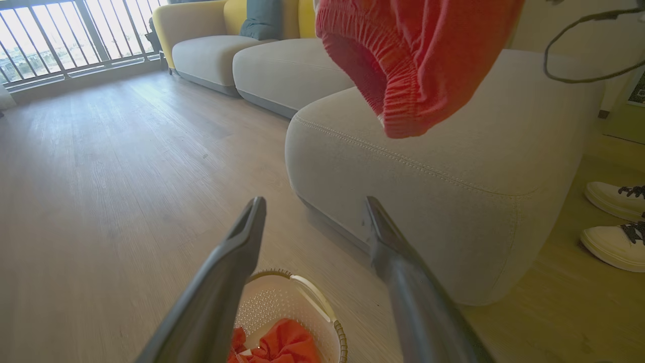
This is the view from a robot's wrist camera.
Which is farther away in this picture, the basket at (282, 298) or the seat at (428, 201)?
It would be the basket.
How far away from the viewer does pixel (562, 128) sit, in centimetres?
The depth is 44.1 cm.
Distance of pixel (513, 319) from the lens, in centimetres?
It's roughly 50.7 cm from the lens.
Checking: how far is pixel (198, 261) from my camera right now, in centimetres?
Approximately 66.6 cm.
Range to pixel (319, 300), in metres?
0.403 m, roughly.
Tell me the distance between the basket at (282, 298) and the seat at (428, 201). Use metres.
Around 0.335 m.
